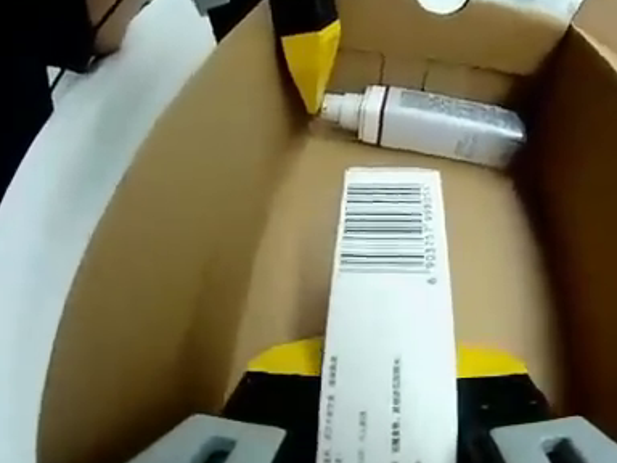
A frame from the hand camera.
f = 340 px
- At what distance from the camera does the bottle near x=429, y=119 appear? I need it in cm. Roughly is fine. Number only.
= 16
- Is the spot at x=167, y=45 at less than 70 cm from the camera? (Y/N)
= Y
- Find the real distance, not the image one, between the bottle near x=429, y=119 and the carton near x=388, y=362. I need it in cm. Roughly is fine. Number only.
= 13
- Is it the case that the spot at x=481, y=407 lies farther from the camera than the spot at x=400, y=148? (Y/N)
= N
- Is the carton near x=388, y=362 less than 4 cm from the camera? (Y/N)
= N
